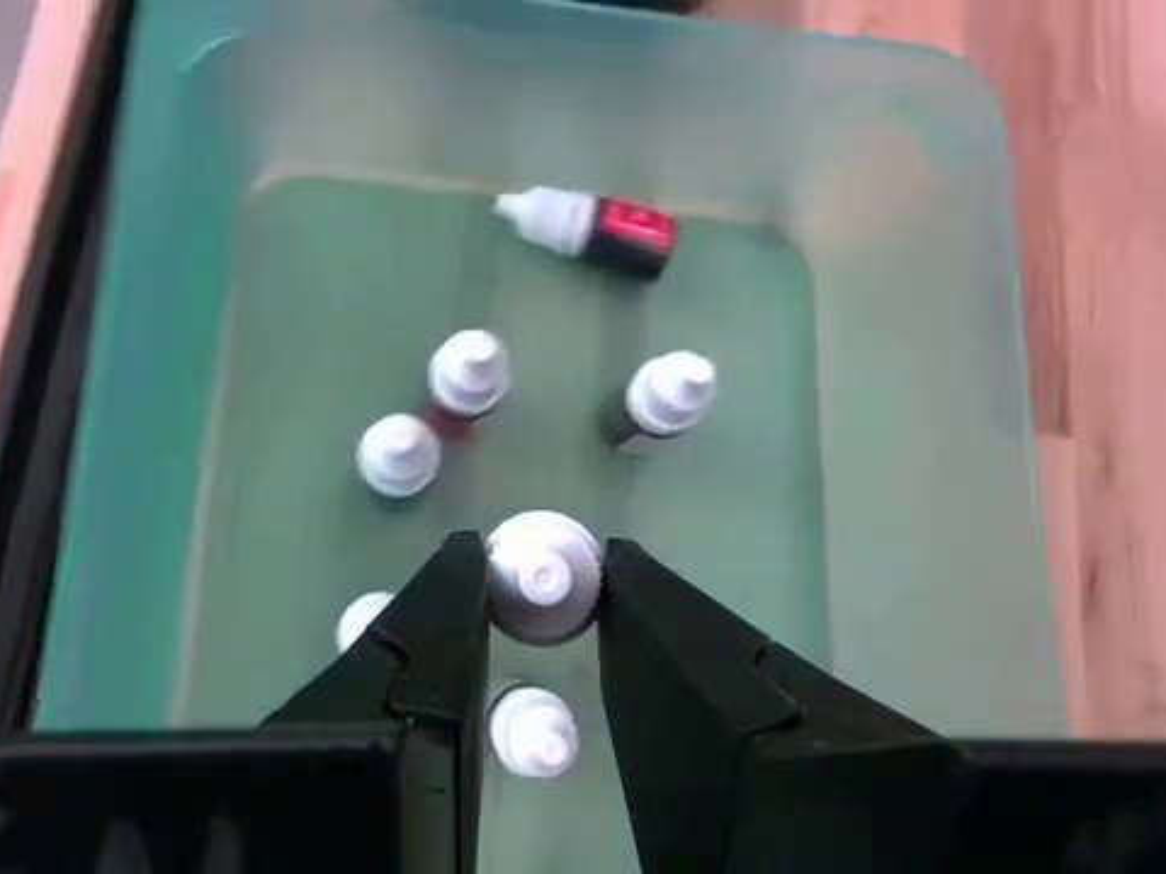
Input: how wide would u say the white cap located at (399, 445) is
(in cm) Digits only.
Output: 1.7
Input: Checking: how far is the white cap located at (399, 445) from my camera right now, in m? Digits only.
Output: 0.162
